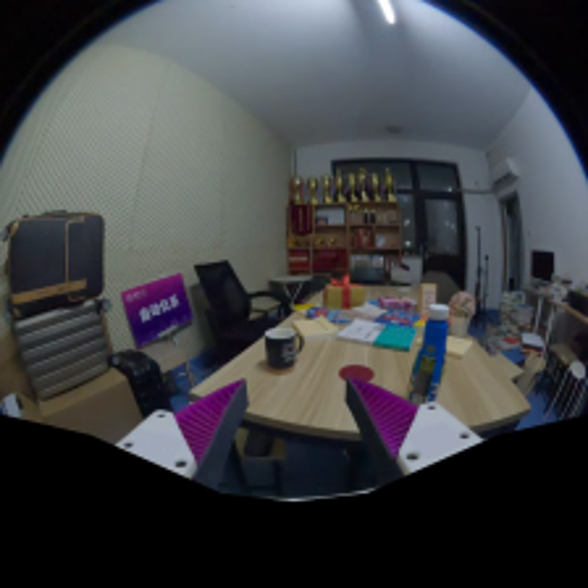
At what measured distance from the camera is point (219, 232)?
2217mm

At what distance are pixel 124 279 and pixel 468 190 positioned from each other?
15.006 feet

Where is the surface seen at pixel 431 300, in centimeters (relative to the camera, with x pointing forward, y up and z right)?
(102.9, -4.0, 69.9)

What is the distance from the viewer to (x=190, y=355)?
1923mm

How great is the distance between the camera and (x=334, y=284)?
1253 millimetres

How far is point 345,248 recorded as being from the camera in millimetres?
3576

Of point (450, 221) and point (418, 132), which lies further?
point (450, 221)

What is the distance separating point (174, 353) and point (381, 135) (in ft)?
13.20

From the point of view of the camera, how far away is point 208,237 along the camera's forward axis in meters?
2.08

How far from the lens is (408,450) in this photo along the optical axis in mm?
63

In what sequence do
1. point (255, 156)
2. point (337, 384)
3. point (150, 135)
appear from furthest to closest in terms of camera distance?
point (255, 156)
point (150, 135)
point (337, 384)

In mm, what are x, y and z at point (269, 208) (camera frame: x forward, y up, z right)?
(3129, 1206, -379)

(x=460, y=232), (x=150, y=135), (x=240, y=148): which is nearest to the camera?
(x=150, y=135)

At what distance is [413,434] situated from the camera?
7.1cm

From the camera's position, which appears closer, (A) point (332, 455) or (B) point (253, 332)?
(A) point (332, 455)

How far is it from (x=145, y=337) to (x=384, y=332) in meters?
1.57

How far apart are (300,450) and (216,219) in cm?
213.1

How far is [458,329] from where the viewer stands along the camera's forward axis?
2.327 ft

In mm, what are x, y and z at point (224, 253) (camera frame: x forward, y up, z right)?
(2343, 420, -757)

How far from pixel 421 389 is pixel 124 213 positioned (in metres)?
1.81

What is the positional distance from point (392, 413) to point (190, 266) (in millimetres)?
2081

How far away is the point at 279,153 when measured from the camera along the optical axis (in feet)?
10.56

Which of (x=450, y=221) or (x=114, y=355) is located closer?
(x=114, y=355)
